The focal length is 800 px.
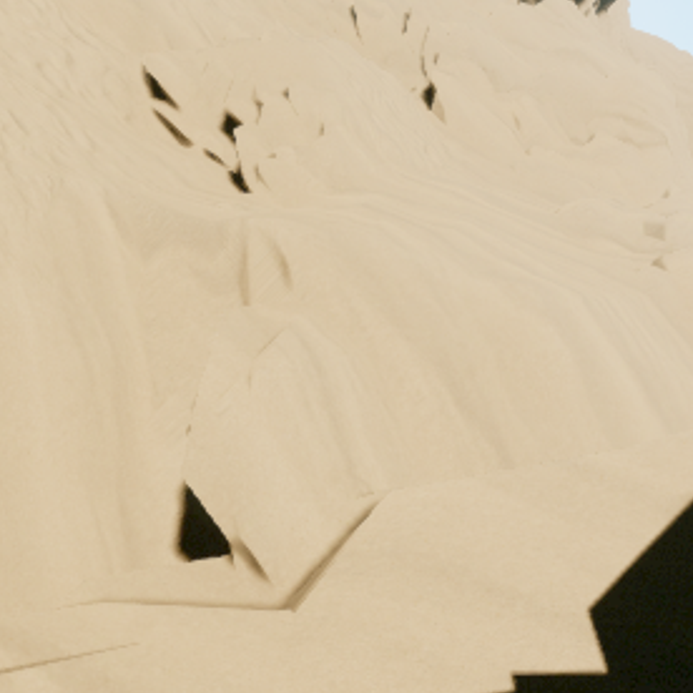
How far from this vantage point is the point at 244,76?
12875 mm

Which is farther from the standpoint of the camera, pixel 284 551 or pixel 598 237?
pixel 598 237

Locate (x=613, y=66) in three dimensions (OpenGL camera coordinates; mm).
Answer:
(5649, 6142, -20513)

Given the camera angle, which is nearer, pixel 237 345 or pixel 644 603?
pixel 644 603

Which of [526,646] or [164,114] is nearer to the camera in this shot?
[526,646]

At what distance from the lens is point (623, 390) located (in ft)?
30.3

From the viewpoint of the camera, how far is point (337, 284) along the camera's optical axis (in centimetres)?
768

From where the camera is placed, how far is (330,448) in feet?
21.4

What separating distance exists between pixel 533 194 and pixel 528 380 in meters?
8.08

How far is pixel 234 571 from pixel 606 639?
2484 mm

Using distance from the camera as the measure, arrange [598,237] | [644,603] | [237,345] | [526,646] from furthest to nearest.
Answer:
1. [598,237]
2. [237,345]
3. [644,603]
4. [526,646]

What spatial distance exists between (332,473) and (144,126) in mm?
8298

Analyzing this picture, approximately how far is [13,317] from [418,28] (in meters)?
14.5

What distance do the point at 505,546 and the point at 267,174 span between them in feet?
23.5

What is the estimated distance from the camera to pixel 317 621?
16.2ft

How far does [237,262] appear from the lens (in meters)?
8.36

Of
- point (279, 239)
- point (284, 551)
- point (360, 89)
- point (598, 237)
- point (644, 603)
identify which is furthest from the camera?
point (360, 89)

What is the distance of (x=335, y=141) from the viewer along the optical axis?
1198 centimetres

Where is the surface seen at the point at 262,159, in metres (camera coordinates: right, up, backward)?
(-1.23, 2.50, -11.19)

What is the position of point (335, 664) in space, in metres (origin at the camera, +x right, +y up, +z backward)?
(-0.08, -1.88, -4.67)

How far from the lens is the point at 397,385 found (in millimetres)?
7645

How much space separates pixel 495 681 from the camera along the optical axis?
4.61 metres

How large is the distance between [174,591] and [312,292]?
10.5 feet
